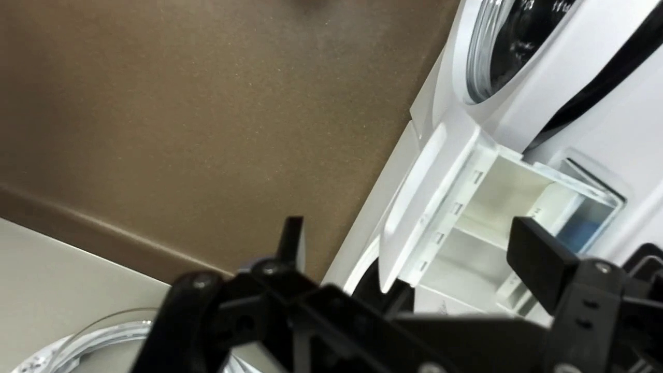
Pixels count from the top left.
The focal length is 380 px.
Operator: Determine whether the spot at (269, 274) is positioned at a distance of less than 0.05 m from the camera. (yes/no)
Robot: No
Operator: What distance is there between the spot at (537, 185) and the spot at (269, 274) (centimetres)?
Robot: 24.1 cm
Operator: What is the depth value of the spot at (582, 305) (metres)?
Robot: 0.091 m
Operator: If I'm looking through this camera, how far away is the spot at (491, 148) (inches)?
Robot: 9.9 in
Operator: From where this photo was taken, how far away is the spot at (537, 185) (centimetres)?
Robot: 28.1 cm
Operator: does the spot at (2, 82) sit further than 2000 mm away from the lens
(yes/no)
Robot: No
